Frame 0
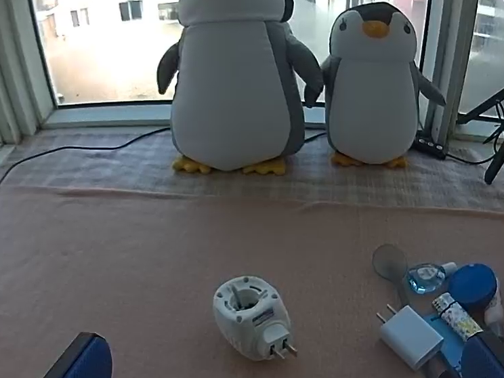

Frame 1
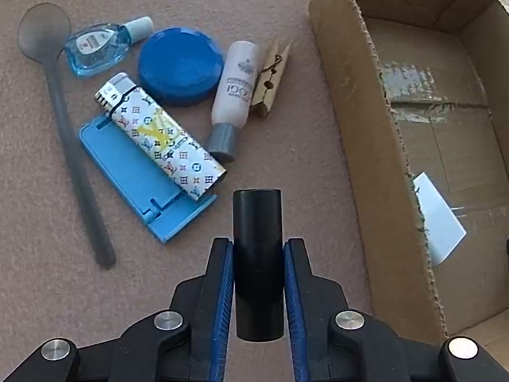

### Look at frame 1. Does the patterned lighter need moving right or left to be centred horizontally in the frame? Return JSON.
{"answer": "right"}

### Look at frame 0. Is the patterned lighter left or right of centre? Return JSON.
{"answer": "right"}

